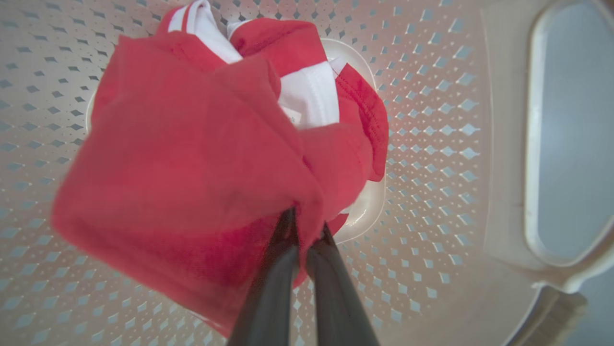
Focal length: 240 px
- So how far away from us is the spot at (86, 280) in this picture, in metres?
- Maybe 0.153 m.
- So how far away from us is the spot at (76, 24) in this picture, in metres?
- Maybe 0.139 m.
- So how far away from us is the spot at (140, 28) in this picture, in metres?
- Maybe 0.151 m.
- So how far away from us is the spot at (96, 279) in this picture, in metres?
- Maybe 0.155 m.
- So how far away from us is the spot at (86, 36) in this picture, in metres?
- Maybe 0.144 m.
